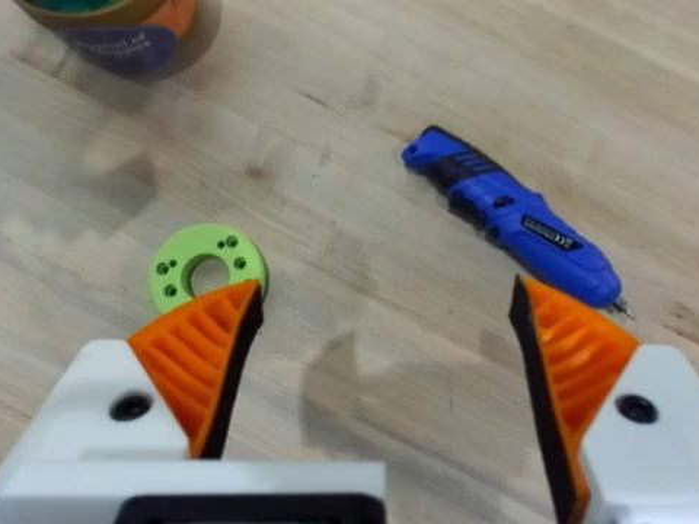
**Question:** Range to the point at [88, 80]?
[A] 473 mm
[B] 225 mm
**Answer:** [A] 473 mm

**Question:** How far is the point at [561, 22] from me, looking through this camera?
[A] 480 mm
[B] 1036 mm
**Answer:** [A] 480 mm

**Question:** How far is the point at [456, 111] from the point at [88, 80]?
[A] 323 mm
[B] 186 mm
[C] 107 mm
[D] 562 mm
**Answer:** [A] 323 mm

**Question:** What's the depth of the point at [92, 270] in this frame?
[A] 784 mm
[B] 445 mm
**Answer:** [B] 445 mm

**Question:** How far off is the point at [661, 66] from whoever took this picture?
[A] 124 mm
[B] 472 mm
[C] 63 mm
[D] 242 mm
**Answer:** [B] 472 mm

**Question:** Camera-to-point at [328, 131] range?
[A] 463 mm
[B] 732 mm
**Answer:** [A] 463 mm

